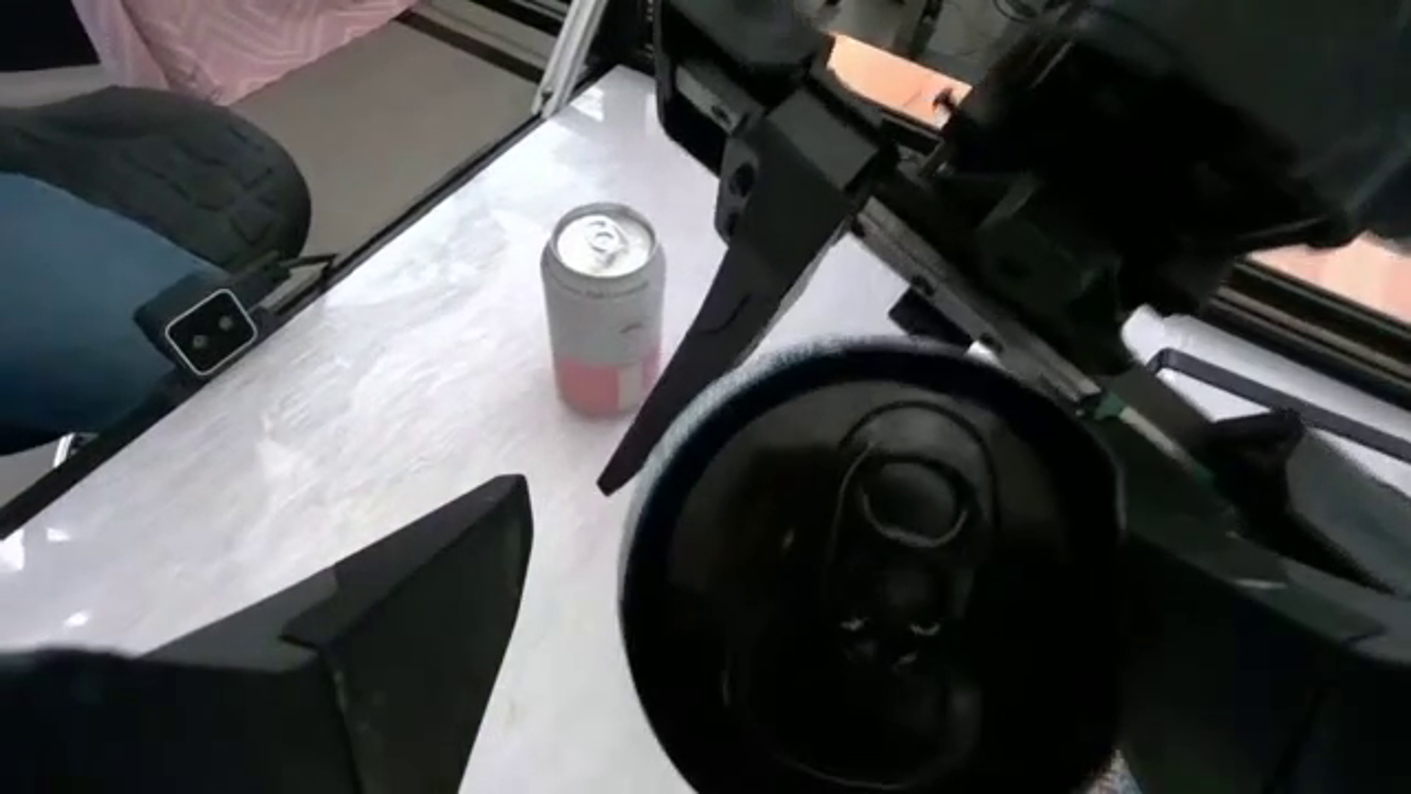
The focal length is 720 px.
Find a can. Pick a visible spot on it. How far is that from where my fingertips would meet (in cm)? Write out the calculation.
Where the fingertips would meet: pixel (776, 520), depth ~ 10.9 cm
Can: pixel (605, 261), depth ~ 36.3 cm
Ahead = object depth - fingertip depth = 36.3 - 10.9 = 25.4 cm
Right of the fingertips ~ -6.1 cm
Down from the fingertips ~ -8.7 cm
Total distance = sqrt(ahead**2 + right**2 + down**2) = sqrt(25.4**2 + (-6.1)**2 + (-8.7)**2) = 27.5 cm
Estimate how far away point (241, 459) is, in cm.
41.4
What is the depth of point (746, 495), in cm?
8.7
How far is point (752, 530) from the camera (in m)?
0.087
